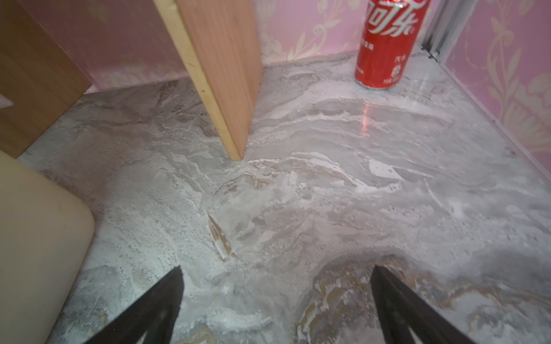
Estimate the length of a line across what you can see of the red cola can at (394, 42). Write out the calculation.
Real size ≈ 6.4 cm
Edge pixels: (361, 36), (413, 46)
Size in pixels = √((413 - 361)² + (46 - 36)²) = 53 px
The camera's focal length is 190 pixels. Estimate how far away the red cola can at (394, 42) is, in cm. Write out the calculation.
Distance from the camera = focal length · real size / size in pixels = 190 · 6.4 / 53 = 22.9 cm
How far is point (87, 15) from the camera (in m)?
0.333
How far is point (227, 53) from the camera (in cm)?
20.4
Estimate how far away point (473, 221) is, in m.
0.174
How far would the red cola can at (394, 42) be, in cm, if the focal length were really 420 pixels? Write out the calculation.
Distance from the camera = focal length · real size / size in pixels = 420 · 6.4 / 53 = 50.7 cm
